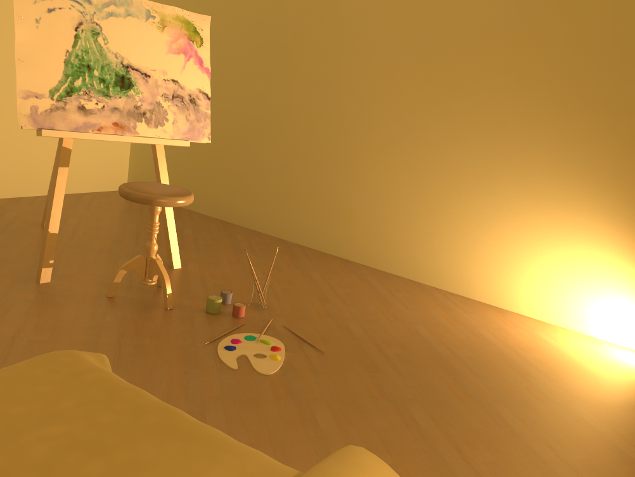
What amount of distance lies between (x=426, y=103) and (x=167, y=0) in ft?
7.96

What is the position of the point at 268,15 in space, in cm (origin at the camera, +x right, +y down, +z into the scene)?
(-37, -166, 418)

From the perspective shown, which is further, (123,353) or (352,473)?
(123,353)

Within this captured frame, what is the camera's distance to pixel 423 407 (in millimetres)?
2202

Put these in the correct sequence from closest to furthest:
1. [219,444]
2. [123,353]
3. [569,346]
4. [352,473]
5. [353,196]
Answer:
[352,473] < [219,444] < [123,353] < [569,346] < [353,196]

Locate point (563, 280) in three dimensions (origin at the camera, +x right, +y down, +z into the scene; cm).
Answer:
(149, 26, 340)

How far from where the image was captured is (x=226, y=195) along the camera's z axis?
4.59m

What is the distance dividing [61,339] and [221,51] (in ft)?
9.49

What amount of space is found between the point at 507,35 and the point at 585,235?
50.6 inches

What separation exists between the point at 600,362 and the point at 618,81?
1547 millimetres

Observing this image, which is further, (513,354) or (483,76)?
(483,76)

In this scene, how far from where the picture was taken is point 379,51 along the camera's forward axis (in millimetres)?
3791

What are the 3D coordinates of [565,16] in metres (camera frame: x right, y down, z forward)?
(1.42, -1.27, 3.21)

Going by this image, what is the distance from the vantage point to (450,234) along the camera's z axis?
3708 millimetres

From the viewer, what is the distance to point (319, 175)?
4142 millimetres

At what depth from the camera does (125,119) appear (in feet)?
9.57

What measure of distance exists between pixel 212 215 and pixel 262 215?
1.68 feet

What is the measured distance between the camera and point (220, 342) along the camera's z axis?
2448 mm

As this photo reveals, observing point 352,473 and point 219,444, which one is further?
point 219,444

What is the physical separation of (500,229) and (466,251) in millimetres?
262

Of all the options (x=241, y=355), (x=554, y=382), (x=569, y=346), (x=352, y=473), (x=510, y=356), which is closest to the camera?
(x=352, y=473)

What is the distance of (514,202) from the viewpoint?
11.4 feet

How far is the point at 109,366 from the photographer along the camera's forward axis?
1.40m
